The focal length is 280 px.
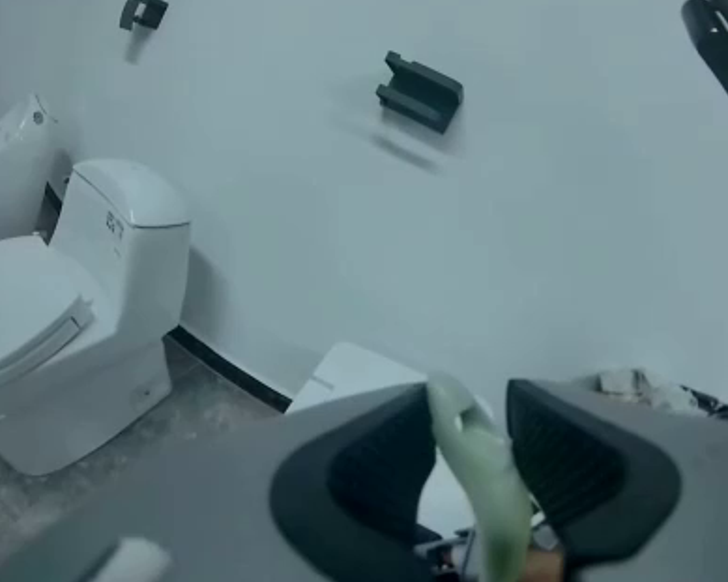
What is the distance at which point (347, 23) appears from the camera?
535 millimetres

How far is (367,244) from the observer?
2.320 ft

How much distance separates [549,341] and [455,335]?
25.3 centimetres

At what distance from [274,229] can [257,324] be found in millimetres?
318

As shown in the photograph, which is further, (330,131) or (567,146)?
(330,131)

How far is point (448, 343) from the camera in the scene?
72.8 centimetres

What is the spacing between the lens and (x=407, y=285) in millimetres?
709

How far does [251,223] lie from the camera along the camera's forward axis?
0.814 metres

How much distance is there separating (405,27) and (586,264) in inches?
29.00

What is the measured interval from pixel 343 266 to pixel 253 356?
0.490m

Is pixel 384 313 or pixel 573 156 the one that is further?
pixel 384 313

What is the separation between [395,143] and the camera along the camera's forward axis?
0.598m

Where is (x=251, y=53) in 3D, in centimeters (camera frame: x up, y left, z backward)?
(62.6, 36.5, -64.8)

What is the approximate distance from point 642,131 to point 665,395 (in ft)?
2.385

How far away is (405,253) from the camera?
0.681 metres

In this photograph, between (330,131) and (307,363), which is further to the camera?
(307,363)

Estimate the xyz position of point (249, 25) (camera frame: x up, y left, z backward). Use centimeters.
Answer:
(71.4, 39.3, -62.2)

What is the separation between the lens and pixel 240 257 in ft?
2.848

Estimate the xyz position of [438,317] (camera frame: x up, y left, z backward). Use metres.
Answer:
(-0.071, -0.187, -0.710)

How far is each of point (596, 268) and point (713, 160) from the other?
46.6 cm

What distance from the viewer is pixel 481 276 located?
0.632 metres
